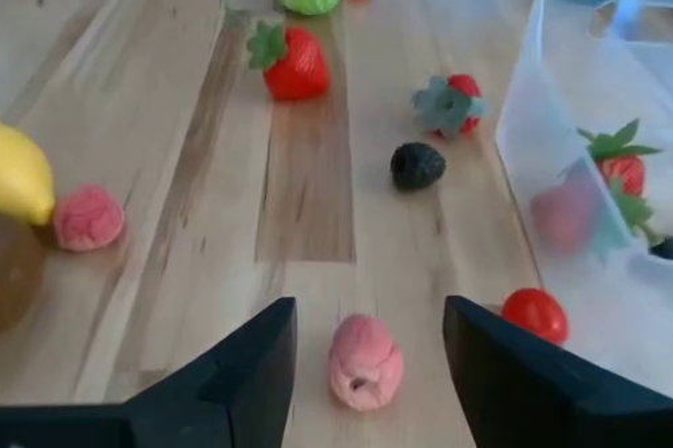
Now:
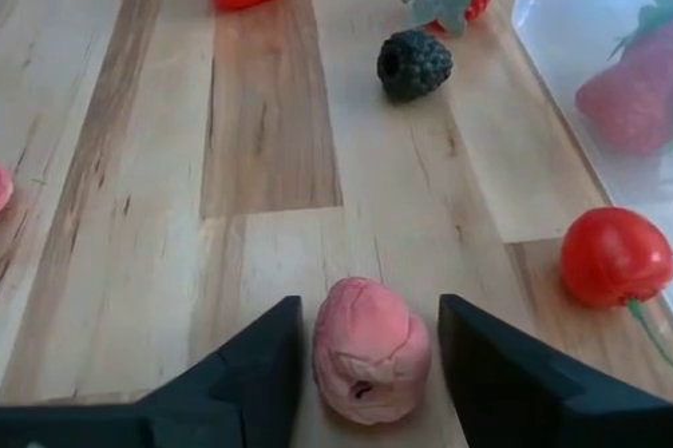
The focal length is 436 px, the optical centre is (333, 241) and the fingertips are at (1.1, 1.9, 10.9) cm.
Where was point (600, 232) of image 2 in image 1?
[524, 304]
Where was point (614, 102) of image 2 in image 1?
[554, 213]
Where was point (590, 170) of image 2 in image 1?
[534, 260]
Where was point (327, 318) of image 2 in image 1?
[340, 338]
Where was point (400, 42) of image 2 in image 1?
[409, 151]
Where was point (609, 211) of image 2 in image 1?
[532, 291]
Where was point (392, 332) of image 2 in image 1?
[380, 351]
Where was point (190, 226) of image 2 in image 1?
[247, 266]
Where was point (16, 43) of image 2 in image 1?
[125, 107]
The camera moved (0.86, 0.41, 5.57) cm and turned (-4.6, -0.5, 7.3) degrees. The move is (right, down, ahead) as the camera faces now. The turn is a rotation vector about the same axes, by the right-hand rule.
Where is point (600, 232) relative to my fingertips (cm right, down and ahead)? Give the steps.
Same point in image 1: (524, 304)
Lens distortion: small
Corrected for the turn = (524, 304) rotated by (4.6, 0.5, -7.3) degrees = (532, 244)
Parallax in x = 532 - 600 = -68 px
Pixels from centre = 532 - 333 = 199 px
Depth = (focal length · move right - pixels from centre · move ahead) / parallax = (436 · 0.86 - 199 · 5.57) / (-68) = (374.96 - 1108.43) / (-68) = -733.47 / (-68) = 10.8 cm
Right of the camera = (x - centre x) · depth / focal length = (600 - 333) · 10.8 / 436 = 6.6 cm
Down from the camera = (y - centre y) · depth / focal length = (232 - 241) · 10.8 / 436 = -0.2 cm
From the fingertips = (right, down, depth) - fingertips = (6.6, -0.2, 10.8) - (1.1, 1.9, 10.9) = (5.5, -2.1, -0.1) cm
Would the fingertips close on that exact spot? no
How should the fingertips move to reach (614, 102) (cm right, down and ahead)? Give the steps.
Same point in image 1: (554, 213)
Lens distortion: small
Corrected for the turn = (554, 213) rotated by (4.6, 0.5, -7.3) degrees = (554, 149)
Parallax in x = 554 - 614 = -60 px
Pixels from centre = 554 - 333 = 221 px
Depth = (focal length · move right - pixels from centre · move ahead) / parallax = (436 · 0.86 - 221 · 5.57) / (-60) = (374.96 - 1230.97) / (-60) = -856.01 / (-60) = 14.3 cm
Right of the camera ≈ 9.4 cm
Down from the camera ≈ -4.6 cm
From the fingertips = (right, down, depth) - fingertips = (9.4, -4.6, 14.3) - (1.1, 1.9, 10.9) = (8.3, -6.5, 3.4) cm
Would the fingertips close on that exact spot? no
